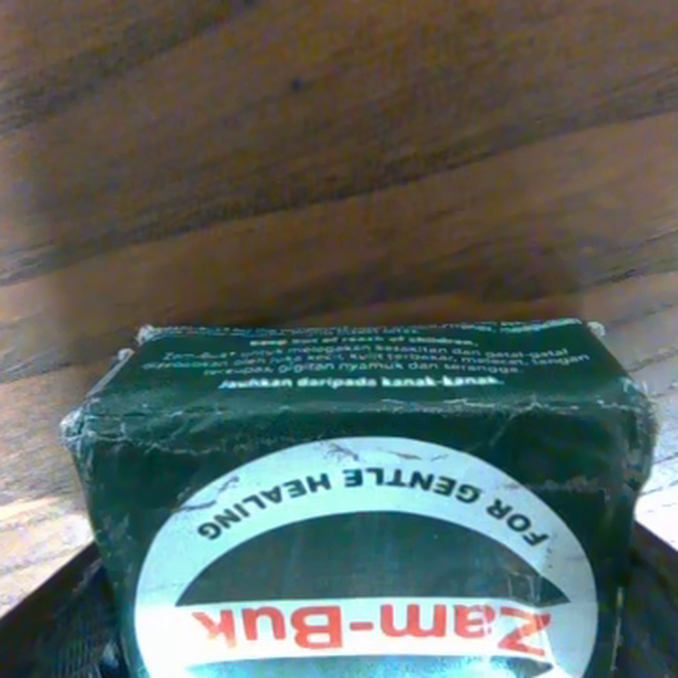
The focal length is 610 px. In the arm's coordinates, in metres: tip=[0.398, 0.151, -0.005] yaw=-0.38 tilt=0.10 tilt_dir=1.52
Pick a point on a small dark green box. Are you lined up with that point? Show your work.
Small dark green box: at (356, 492)
Where the gripper would land: (350, 543)
Error right in the picture ≈ 0.002 m
Error up in the picture ≈ 0.028 m
Picture right, in the arm's axes = (cos(yaw), sin(yaw)) = (cos(-0.38), sin(-0.38)) = (0.929, -0.371)
Picture up, in the arm's axes = (-sin(yaw), cos(yaw)) = (0.371, 0.929)
Move = error right · picture right + error up · picture up = 0.002 · (0.929, -0.371) + 0.028 · (0.371, 0.929) = (0.012, 0.025) m
Goal = tip + move = (0.398, 0.151) + (0.012, 0.025) = (0.410, 0.176) m
Length of the move = √(0.012² + 0.025²) = 0.028 m
Lined up (within 0.02 m)? 0.028 ≥ 0.02, so no
